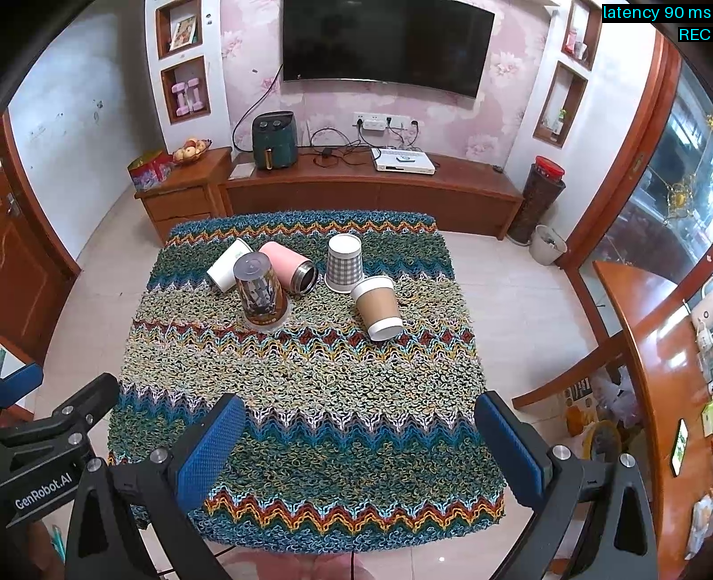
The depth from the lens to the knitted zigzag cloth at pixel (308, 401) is 37.4 cm.
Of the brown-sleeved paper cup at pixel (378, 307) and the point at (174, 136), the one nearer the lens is the brown-sleeved paper cup at pixel (378, 307).
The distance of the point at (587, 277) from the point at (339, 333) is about 184.1 cm.
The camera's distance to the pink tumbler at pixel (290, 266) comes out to 43.0 cm.
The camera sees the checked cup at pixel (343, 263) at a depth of 42.9 cm.
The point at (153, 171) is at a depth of 92.8 cm.
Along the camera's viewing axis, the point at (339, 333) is 42.9 cm out.
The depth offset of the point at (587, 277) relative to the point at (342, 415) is 100.8 cm.
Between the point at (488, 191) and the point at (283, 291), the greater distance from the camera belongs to the point at (488, 191).
